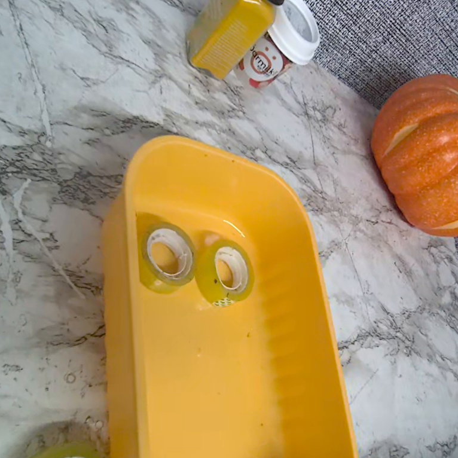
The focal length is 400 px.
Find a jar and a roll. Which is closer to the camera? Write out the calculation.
Jar: at (289, 45), depth ≈ 37.6 cm
Roll: at (225, 277), depth ≈ 32.0 cm
Compare the depths: 32.0 < 37.6
Answer: roll
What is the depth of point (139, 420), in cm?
18.1
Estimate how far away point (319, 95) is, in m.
0.533
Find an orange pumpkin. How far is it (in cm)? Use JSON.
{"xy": [448, 174], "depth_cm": 49.3}
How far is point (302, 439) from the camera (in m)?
0.292
